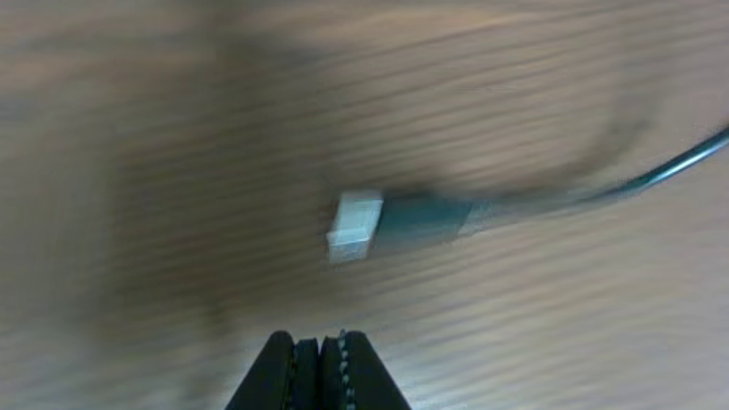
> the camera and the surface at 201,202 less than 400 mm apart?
Yes.
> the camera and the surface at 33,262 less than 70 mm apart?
No.
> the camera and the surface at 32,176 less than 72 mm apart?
No.
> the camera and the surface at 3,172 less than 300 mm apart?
Yes.
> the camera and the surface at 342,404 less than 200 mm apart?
Yes.
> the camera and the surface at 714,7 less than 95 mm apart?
No.
